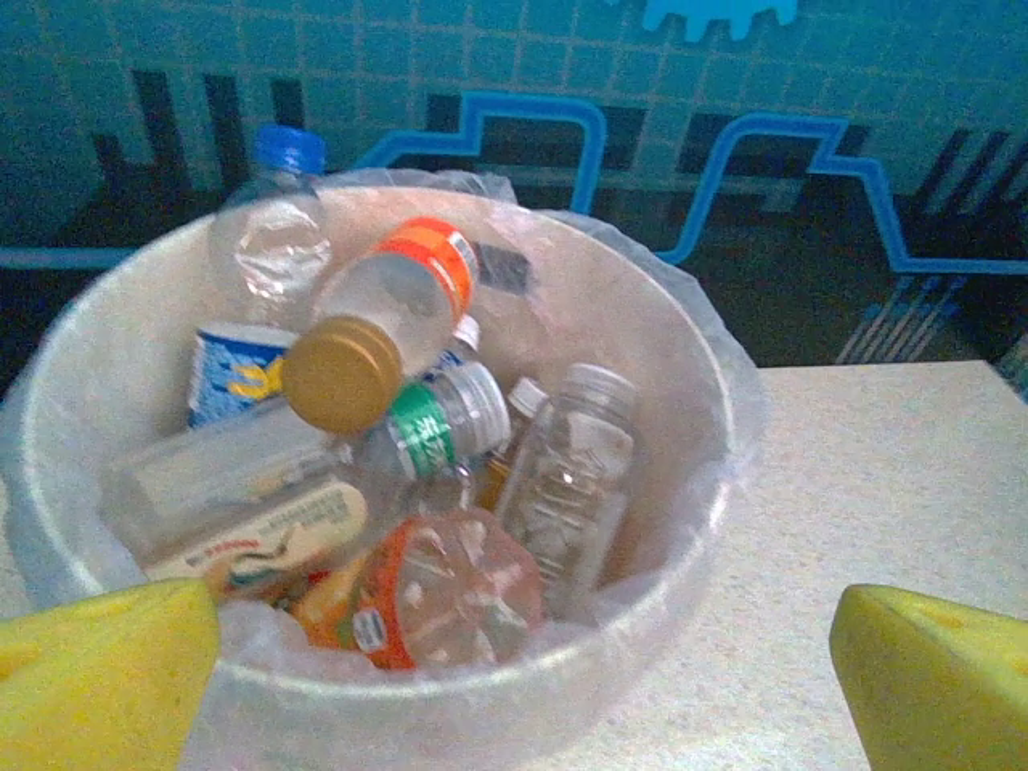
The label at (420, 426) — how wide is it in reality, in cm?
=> about 2.2 centimeters
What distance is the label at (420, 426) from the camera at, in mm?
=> about 260 millimeters
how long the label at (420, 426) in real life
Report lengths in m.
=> about 0.037 meters
